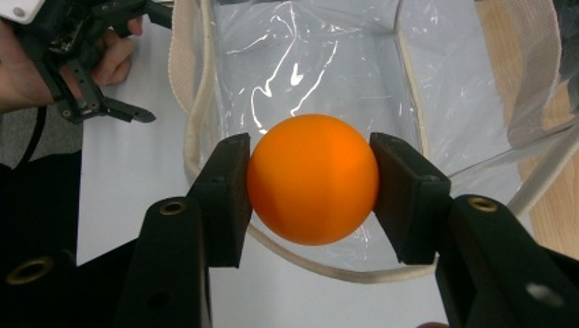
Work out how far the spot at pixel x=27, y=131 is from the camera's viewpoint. 42 inches.
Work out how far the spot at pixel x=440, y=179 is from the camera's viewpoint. 3 inches.
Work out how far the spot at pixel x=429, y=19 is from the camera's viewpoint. 15 inches.
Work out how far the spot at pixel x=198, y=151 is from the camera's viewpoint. 4 inches.
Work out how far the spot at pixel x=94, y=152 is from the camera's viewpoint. 14 inches.
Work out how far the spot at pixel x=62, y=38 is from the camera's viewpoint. 10 inches.
